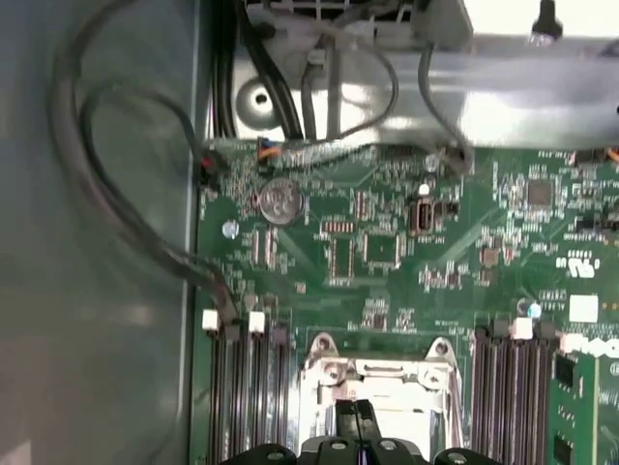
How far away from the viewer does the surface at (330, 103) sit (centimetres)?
19.0 cm
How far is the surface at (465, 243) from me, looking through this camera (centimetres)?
18.3 cm
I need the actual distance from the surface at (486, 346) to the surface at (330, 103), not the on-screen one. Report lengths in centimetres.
14.1 cm
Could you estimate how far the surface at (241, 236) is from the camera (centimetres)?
18.0 cm
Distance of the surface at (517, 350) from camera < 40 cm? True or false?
True
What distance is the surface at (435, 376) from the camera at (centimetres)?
18.1 cm
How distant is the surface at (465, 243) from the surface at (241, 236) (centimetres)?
10.7 cm
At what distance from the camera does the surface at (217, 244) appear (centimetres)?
18.0 cm
